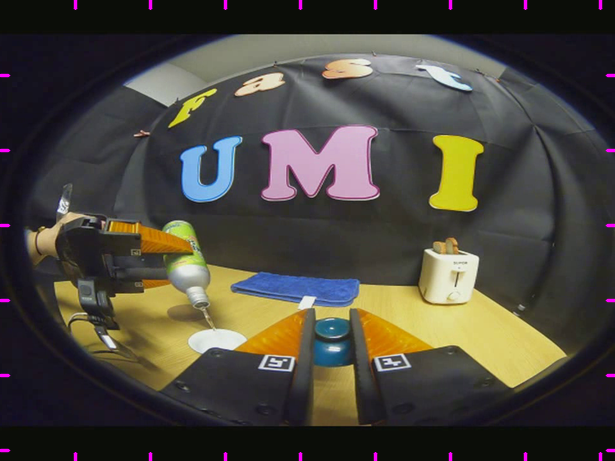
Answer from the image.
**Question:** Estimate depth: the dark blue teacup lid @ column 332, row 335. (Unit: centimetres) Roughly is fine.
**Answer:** 11 centimetres

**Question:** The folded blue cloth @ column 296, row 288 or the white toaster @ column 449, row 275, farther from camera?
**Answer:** the folded blue cloth

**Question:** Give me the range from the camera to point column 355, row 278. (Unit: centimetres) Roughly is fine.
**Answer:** 55 centimetres

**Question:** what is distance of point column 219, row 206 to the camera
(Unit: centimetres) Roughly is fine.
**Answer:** 65 centimetres

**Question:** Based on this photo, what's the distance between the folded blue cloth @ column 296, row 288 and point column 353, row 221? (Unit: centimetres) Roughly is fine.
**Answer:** 26 centimetres

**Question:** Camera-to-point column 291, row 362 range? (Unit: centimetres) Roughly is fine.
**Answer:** 6 centimetres

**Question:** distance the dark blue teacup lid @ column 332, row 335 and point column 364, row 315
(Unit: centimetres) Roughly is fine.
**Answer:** 3 centimetres

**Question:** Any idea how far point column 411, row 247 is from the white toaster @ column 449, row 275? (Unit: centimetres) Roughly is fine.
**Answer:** 16 centimetres

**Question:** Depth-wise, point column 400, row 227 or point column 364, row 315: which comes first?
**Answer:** point column 364, row 315

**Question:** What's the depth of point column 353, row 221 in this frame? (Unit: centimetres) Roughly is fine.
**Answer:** 52 centimetres

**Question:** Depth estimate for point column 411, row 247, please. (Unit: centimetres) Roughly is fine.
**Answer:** 48 centimetres

